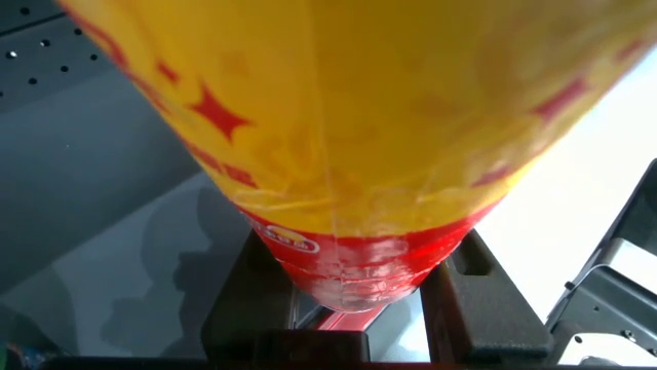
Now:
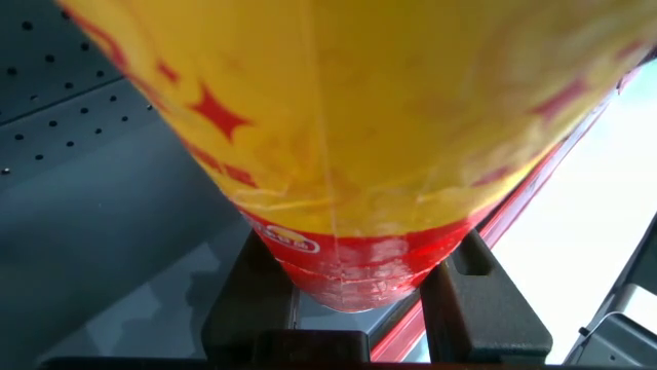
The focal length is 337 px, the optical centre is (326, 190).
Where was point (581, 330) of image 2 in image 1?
[567, 284]
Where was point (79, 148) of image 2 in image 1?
[43, 88]
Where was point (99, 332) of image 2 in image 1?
[64, 271]
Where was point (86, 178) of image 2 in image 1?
[51, 117]
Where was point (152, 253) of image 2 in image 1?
[123, 193]
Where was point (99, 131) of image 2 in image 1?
[64, 68]
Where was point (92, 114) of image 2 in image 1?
[56, 48]
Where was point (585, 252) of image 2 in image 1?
[575, 209]
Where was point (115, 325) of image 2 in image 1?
[82, 264]
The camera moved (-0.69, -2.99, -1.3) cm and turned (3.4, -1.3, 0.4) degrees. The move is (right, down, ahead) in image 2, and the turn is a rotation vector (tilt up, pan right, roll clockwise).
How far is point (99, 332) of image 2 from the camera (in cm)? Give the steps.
In image 1: (64, 271)
Lens distortion: small
With the camera's turn undone = (64, 271) rotated by (-3.4, 1.3, -0.4) degrees = (73, 293)
Parallax in y = 293 - 332 = -39 px
Pixels from centre = 293 - 190 = 103 px
Depth = (focal length * move down - pixels from centre * move ahead) / parallax = (337 * (-2.99) - 103 * (-1.3)) / (-39) = (-1007.63 - (-133.9)) / (-39) = -873.73 / (-39) = 22.4 cm
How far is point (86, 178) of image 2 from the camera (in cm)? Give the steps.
In image 1: (51, 117)
Lens distortion: small
With the camera's turn undone = (51, 117) rotated by (-3.4, 1.3, -0.4) degrees = (66, 141)
Parallax in y = 141 - 178 = -37 px
Pixels from centre = 141 - 190 = -49 px
Depth = (focal length * move down - pixels from centre * move ahead) / parallax = (337 * (-2.99) - (-49) * (-1.3)) / (-37) = (-1007.63 - 63.7) / (-37) = -1071.33 / (-37) = 29.0 cm
